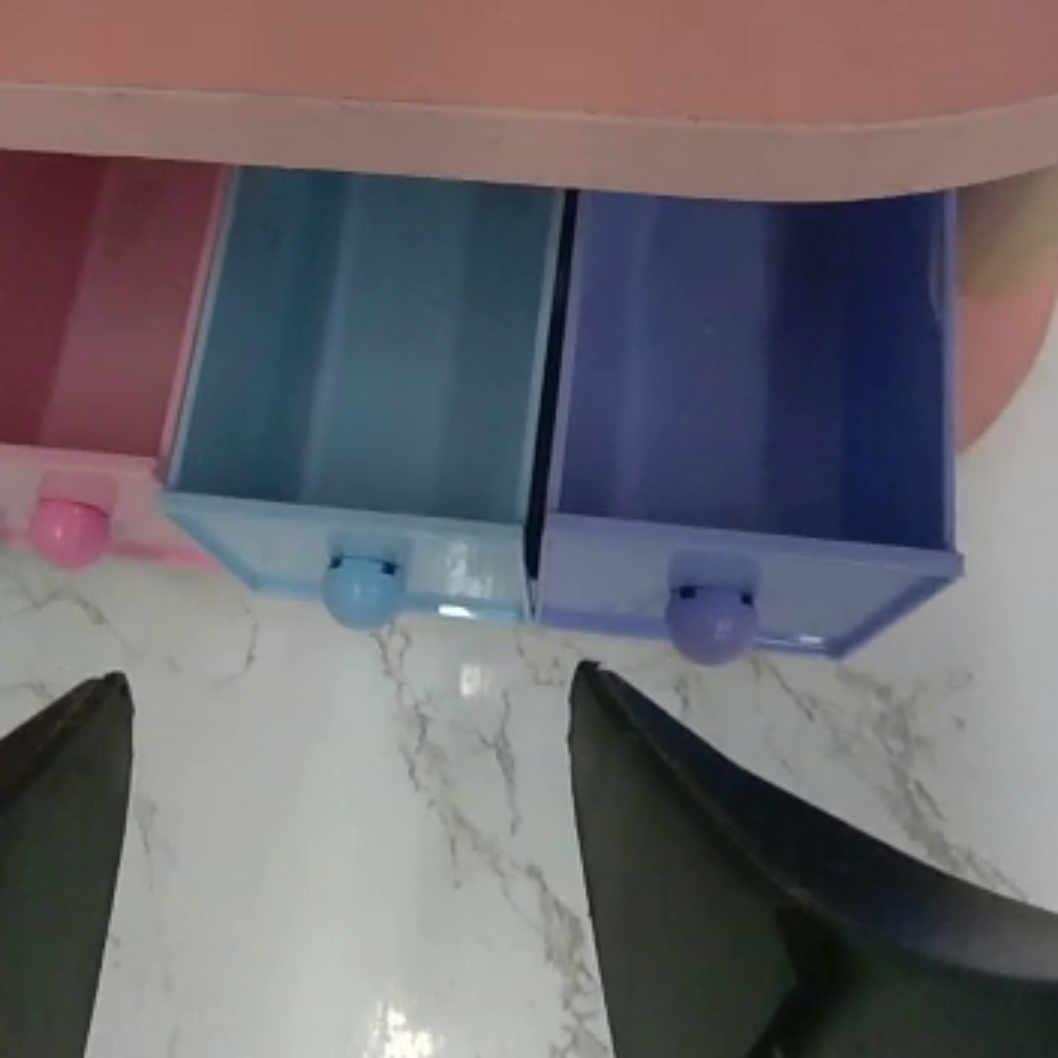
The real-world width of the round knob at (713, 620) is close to 1.7 centimeters.
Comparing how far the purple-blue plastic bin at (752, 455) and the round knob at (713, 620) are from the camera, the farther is the purple-blue plastic bin.
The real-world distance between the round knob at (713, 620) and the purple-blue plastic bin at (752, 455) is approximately 7.0 centimeters.
